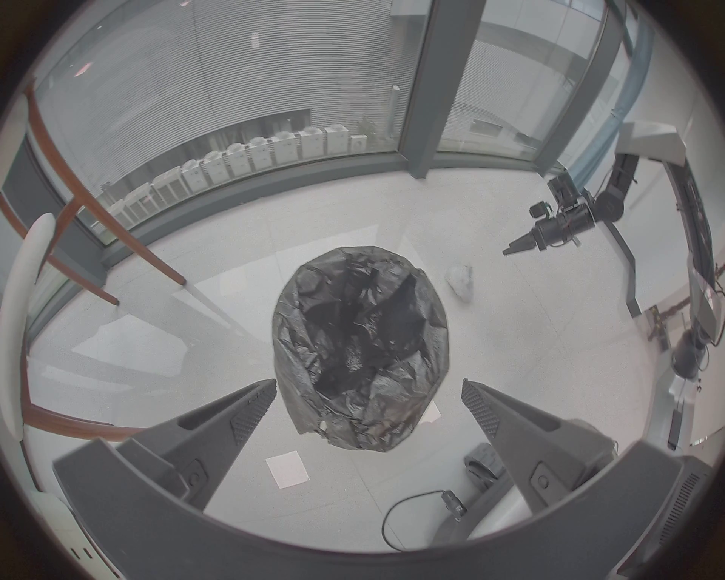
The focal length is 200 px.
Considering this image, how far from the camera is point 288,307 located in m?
0.24

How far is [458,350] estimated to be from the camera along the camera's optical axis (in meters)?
0.47

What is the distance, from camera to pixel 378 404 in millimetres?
198

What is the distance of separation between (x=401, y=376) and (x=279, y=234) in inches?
21.26

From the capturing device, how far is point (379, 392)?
0.21 m

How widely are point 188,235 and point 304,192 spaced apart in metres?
0.45

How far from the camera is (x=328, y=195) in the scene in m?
0.67

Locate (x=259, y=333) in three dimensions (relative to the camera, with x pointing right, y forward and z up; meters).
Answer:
(-0.249, 0.436, -0.101)

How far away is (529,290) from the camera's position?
592 millimetres

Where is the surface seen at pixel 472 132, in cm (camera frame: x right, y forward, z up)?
(61.5, 81.8, 89.2)

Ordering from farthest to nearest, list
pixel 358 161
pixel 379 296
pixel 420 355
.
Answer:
1. pixel 358 161
2. pixel 379 296
3. pixel 420 355

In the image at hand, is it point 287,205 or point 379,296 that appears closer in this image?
point 379,296

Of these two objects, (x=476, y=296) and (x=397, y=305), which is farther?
(x=476, y=296)

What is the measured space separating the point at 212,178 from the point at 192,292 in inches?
17.39

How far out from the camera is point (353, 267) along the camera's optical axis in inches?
11.43

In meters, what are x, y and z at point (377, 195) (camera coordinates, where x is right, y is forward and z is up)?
(0.054, 0.702, 0.369)

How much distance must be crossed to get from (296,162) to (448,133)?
77.3 cm

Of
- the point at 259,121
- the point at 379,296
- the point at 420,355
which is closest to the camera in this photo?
the point at 420,355

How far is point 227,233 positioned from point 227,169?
0.27 meters

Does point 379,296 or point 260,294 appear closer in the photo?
point 379,296

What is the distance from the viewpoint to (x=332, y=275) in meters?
0.28

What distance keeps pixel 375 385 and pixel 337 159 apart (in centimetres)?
83.7

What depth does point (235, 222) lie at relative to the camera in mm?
574
